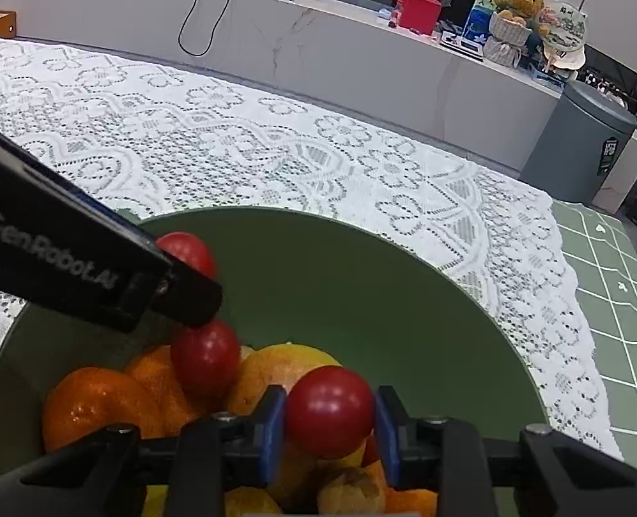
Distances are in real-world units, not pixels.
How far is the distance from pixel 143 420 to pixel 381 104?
4.877 feet

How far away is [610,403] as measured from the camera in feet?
0.921

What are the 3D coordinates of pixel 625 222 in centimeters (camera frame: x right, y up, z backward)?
(112.6, 14.7, -150.5)

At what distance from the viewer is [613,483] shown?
0.211 feet

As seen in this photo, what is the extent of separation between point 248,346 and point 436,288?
9.6cm

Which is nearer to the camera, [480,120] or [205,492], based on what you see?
[205,492]

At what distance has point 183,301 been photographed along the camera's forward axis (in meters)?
0.145

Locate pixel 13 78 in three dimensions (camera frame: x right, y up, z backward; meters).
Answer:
(-0.346, 0.208, -0.435)

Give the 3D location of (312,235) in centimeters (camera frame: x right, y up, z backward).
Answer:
(-0.3, 1.1, -21.8)

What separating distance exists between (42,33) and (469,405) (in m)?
2.040

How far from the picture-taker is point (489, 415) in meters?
0.183

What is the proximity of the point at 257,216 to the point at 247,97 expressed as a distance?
322 mm

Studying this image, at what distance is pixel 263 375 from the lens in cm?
17.8

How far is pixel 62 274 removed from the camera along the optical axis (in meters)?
0.078

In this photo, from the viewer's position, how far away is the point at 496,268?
36.3cm

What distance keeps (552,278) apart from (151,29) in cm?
158.1

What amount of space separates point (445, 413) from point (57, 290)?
6.90 inches

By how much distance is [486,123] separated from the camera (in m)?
1.447

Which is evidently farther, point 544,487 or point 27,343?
point 27,343

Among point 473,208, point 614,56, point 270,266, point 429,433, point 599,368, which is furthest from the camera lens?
point 614,56

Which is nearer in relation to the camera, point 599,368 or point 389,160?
point 599,368

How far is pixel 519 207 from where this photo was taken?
0.451 meters

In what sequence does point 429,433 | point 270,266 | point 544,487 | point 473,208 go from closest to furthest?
point 544,487 → point 429,433 → point 270,266 → point 473,208
